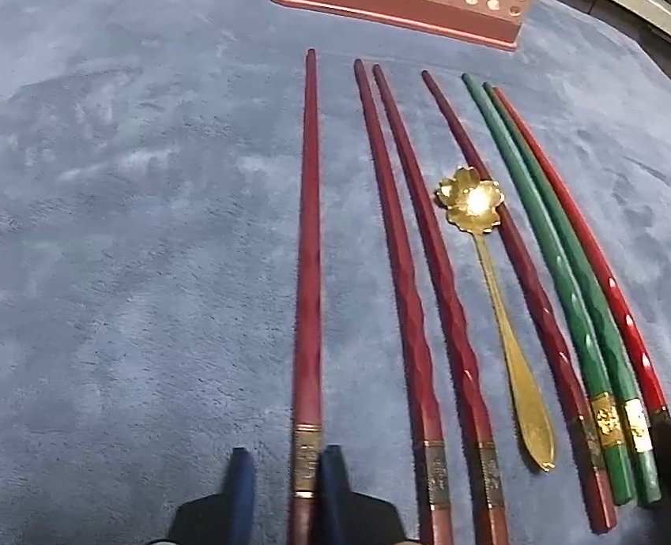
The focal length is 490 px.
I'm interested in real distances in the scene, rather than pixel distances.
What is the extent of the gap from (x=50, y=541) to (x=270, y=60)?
0.764 feet

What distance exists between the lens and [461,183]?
0.618 ft

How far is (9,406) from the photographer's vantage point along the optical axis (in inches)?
4.34

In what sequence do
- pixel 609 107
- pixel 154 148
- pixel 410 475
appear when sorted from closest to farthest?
pixel 410 475 < pixel 154 148 < pixel 609 107

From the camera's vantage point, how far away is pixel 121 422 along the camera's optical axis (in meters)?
0.116

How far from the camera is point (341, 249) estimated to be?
16.8 cm

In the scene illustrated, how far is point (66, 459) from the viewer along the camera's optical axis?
10.7cm

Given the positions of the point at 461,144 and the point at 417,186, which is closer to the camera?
the point at 417,186

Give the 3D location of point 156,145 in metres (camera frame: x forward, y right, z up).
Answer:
(0.182, -0.070, 0.053)

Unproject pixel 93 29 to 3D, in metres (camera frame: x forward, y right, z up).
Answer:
(0.237, -0.136, 0.149)

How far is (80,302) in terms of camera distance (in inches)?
5.30

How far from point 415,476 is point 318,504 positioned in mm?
29

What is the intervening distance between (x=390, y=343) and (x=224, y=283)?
0.181ft

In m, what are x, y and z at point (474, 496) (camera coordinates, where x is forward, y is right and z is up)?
(0.125, 0.041, -0.063)

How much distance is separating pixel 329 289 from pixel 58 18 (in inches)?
10.12

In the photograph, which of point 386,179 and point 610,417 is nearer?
point 610,417

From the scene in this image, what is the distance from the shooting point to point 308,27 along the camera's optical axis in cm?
27.2

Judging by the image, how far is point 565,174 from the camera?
9.33 inches

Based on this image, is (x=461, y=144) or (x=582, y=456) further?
(x=461, y=144)

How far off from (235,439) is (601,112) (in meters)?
0.333

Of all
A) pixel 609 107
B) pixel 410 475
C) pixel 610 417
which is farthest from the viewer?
pixel 609 107

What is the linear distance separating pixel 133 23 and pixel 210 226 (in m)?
0.176

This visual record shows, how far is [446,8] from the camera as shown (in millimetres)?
297
